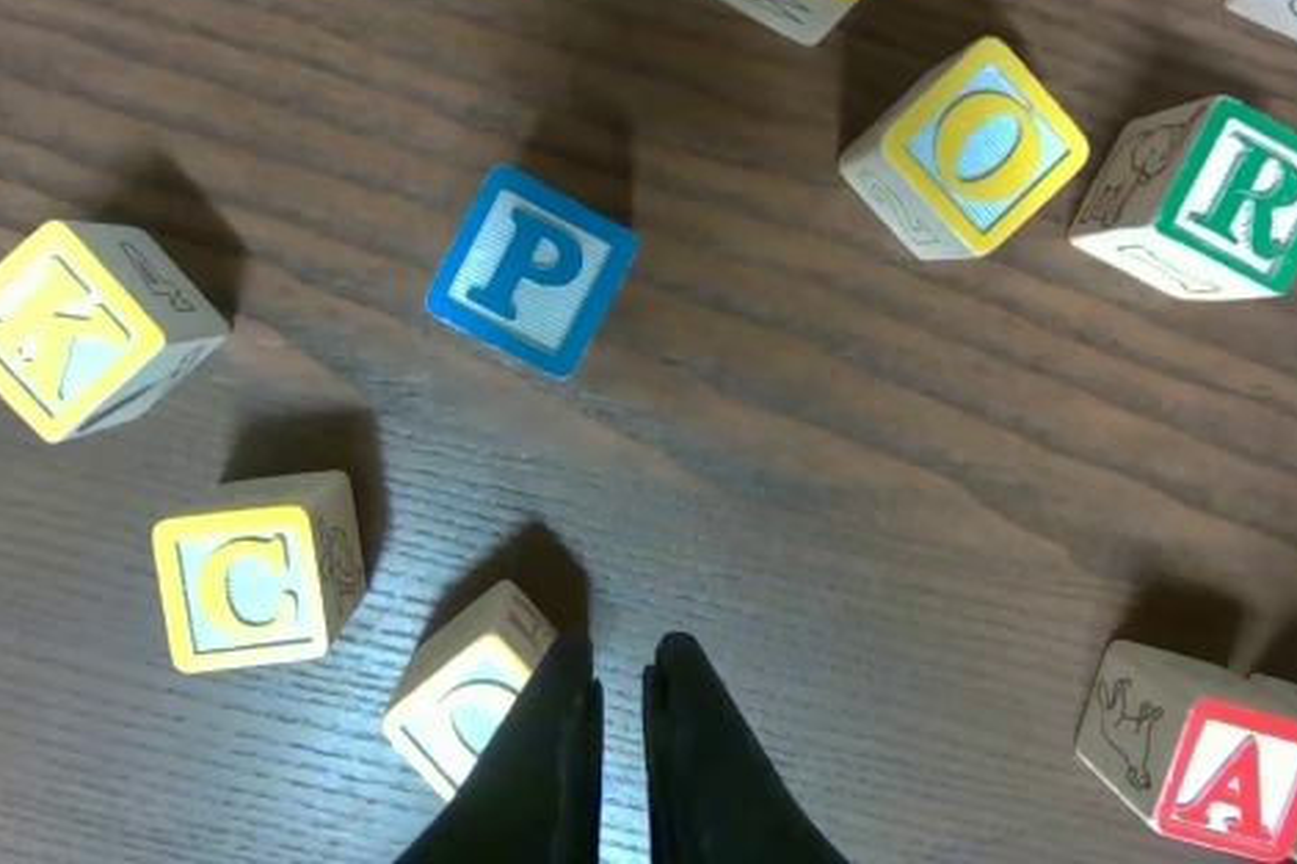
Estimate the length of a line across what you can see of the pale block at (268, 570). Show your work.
Physical size ≈ 3.8 cm
Edges: (161, 586), (361, 558)
Apparent size = √((361 - 161)² + (586 - 558)²) = 202 px
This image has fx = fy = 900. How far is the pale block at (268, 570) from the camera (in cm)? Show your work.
Distance = focal length · physical size / apparent size = 900 · 3.8 / 202 = 16.9 cm
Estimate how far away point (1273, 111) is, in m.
0.19
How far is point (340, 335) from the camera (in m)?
0.19
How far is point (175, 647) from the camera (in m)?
0.17
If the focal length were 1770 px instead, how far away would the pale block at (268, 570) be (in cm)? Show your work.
Distance = focal length · physical size / apparent size = 1770 · 3.8 / 202 = 33.3 cm
